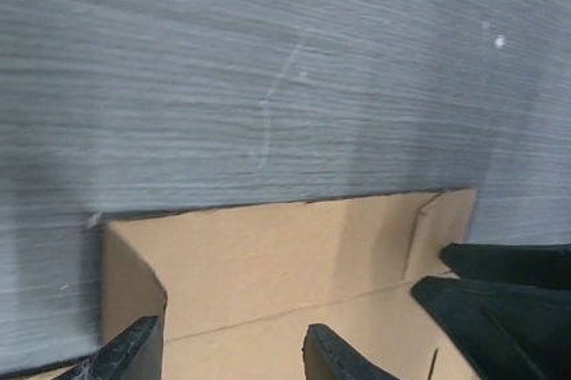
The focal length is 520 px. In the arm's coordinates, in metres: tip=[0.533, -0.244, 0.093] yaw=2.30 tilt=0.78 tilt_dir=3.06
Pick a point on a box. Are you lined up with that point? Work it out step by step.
Box: at (241, 280)
Going straight down, the gripper lands at: (126, 254)
Error right in the picture: about 0.059 m
Error up in the picture: about -0.026 m
Picture right, in the arm's axes = (cos(yaw), sin(yaw)) = (cos(2.30), sin(2.30)) = (-0.666, 0.746)
Picture up, in the arm's axes = (-sin(yaw), cos(yaw)) = (-0.746, -0.666)
Move = error right * picture right + error up * picture up = 0.059 * (-0.666, 0.746) + (-0.026) * (-0.746, -0.666) = (-0.020, 0.061) m
Goal = tip + move = (0.533, -0.244) + (-0.020, 0.061) = (0.513, -0.183) m
Length of the move = sqrt((-0.020)^2 + 0.061^2) = 0.064 m
Lined up (within 0.02 m)? 0.064 >= 0.02, so no
